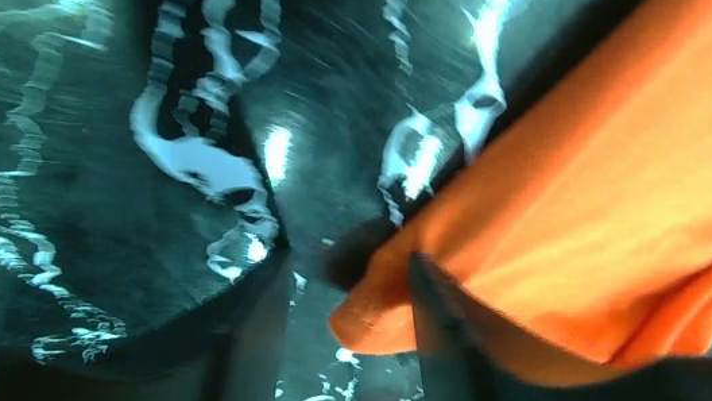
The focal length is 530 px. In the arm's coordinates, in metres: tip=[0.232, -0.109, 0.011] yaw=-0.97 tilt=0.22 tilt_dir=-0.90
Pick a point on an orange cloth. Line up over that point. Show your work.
Orange cloth: at (616, 224)
Spot straight below the gripper: (344, 249)
Error right in the picture ≈ 0.079 m
Error up in the picture ≈ 0.005 m
Picture right, in the arm's axes = (cos(yaw), sin(yaw)) = (cos(-0.97), sin(-0.97)) = (0.565, -0.825)
Picture up, in the arm's axes = (-sin(yaw), cos(yaw)) = (0.825, 0.565)
Move = error right × picture right + error up × picture up = 0.079 × (0.565, -0.825) + 0.005 × (0.825, 0.565) = (0.049, -0.062) m
Goal = tip + move = (0.232, -0.109) + (0.049, -0.062) = (0.281, -0.171) m
Length of the move = √(0.049² + (-0.062)²) = 0.079 m
Lined up before the move (within 0.02 m)? 0.079 ≥ 0.02, so no
